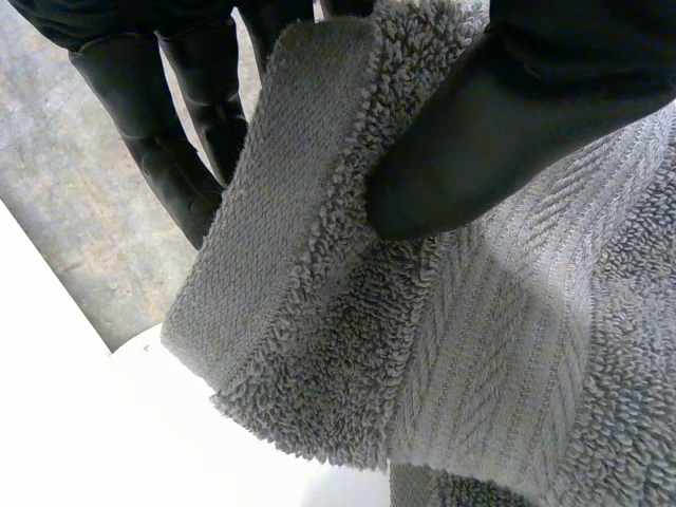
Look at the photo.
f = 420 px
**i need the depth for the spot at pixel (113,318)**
63.4 cm

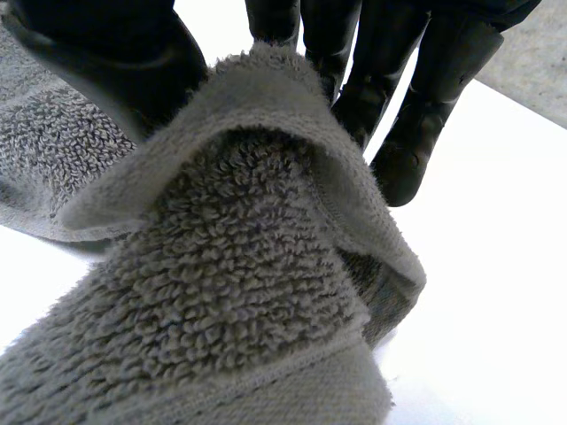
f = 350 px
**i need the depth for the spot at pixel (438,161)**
35.3 cm

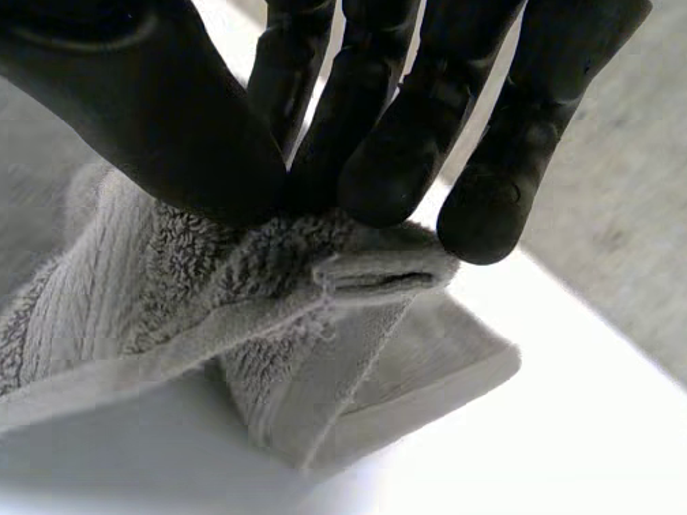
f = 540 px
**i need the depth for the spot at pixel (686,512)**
40.0 cm

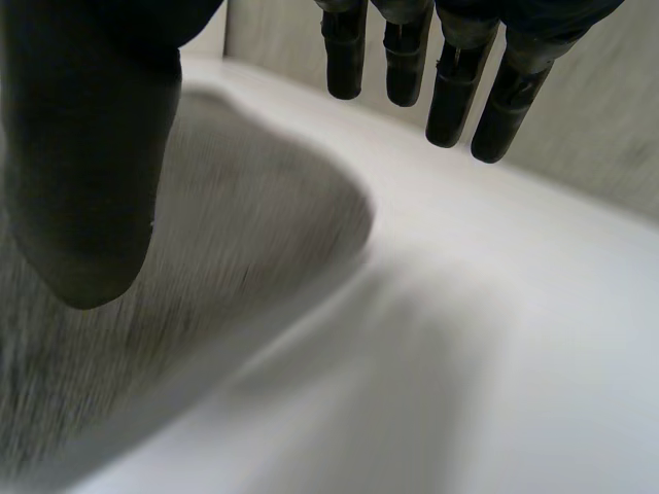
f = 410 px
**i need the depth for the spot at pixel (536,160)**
56.5 cm

